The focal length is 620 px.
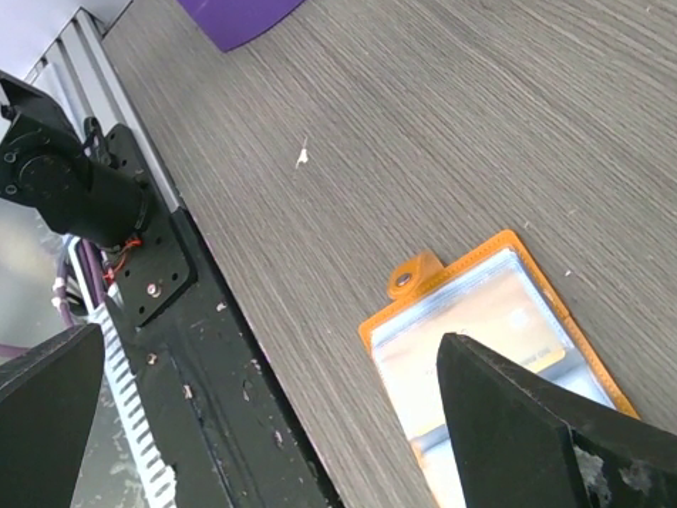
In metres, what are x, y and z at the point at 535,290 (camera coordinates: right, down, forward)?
(0.097, 0.019, 0.316)

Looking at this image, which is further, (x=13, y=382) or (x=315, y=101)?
(x=315, y=101)

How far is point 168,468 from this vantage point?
41.2 centimetres

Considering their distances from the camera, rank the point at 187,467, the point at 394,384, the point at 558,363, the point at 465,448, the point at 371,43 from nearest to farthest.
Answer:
the point at 465,448 → the point at 558,363 → the point at 394,384 → the point at 187,467 → the point at 371,43

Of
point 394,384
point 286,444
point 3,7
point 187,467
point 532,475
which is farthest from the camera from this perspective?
point 3,7

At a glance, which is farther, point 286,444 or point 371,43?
point 371,43

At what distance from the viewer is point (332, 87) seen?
44.1 cm

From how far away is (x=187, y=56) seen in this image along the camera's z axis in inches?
21.48

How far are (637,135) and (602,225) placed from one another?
0.049m

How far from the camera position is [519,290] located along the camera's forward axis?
31.9 cm

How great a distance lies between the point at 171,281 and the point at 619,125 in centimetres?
31.0

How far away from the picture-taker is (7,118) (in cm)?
37.3

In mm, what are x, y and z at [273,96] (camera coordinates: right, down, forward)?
(-51, -120, 471)

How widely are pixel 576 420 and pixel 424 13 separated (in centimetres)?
37.4

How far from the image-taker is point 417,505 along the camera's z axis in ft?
1.064

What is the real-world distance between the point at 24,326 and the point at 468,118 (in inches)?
17.39

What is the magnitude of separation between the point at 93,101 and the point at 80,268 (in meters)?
0.181

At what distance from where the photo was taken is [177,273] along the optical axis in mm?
456

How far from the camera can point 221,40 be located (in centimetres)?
50.0

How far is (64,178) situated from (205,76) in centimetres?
16.9

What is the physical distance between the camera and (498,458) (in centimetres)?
11.1

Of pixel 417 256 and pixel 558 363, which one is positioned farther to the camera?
pixel 417 256

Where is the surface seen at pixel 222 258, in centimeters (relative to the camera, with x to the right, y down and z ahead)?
(-8.7, 0.3, 45.0)
